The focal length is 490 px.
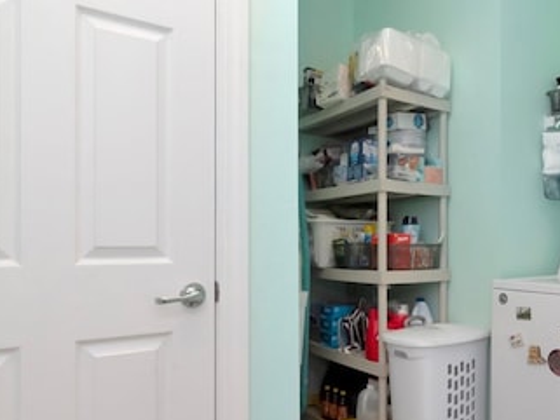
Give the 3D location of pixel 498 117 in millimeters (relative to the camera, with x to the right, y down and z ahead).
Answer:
(1018, -430, 2149)

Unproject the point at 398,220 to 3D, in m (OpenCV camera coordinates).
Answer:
(0.70, 0.06, 2.75)

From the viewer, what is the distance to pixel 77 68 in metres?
1.28

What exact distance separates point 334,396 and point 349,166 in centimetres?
129

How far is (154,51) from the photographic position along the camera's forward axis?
1.35m

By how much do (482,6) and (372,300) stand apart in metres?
1.62

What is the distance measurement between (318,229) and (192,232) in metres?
1.36

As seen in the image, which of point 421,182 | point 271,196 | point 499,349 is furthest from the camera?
point 421,182

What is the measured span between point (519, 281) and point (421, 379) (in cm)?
59

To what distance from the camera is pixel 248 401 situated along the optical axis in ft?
4.47

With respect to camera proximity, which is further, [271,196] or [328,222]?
[328,222]

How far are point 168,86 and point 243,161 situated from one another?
263 millimetres

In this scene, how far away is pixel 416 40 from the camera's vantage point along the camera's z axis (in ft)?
7.63

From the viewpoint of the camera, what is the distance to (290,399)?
1.43 m

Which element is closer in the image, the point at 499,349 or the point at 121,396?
the point at 121,396

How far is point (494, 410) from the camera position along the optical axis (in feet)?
6.27

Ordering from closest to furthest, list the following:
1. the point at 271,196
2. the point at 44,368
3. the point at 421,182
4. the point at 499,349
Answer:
the point at 44,368, the point at 271,196, the point at 499,349, the point at 421,182

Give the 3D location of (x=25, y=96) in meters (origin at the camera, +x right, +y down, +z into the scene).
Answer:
(-0.55, -0.25, 1.23)

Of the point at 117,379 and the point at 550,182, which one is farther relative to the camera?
the point at 550,182

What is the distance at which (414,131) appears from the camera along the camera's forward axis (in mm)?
2379

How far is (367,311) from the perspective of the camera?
258cm

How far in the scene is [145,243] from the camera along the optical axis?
4.30 ft

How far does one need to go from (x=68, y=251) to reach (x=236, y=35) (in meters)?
0.71
